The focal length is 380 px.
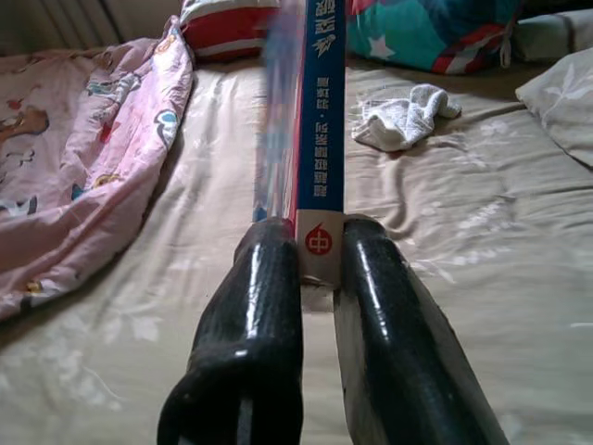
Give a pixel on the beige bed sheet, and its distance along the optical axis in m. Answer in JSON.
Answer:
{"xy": [483, 241], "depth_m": 0.448}

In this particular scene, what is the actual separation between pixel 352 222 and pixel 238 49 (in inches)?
41.10

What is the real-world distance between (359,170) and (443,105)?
21.4 centimetres

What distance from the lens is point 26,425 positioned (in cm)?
36.5

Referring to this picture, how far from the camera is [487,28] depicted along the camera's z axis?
2.195ft

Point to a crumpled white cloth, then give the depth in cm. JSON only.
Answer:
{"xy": [405, 115], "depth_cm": 65.4}

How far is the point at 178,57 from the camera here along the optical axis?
0.962 metres

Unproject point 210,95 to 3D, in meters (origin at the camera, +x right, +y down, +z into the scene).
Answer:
(-0.196, -0.293, 0.890)

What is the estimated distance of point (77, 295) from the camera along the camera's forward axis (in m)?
0.486

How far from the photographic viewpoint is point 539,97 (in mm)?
576

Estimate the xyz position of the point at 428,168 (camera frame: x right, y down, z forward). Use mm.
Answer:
(213, -77, 575)

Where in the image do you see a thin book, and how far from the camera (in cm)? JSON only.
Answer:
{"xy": [320, 111], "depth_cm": 9.2}

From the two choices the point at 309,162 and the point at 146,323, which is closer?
the point at 309,162

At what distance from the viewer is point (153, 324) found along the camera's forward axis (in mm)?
434

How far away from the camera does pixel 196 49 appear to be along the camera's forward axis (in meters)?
1.044

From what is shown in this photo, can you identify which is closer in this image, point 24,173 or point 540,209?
point 540,209

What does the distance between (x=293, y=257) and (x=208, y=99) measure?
874 millimetres

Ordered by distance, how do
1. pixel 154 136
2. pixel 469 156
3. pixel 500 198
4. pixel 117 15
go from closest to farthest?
1. pixel 500 198
2. pixel 469 156
3. pixel 154 136
4. pixel 117 15

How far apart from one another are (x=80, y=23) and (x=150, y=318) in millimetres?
1402

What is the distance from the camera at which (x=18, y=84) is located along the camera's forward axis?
111.1 cm
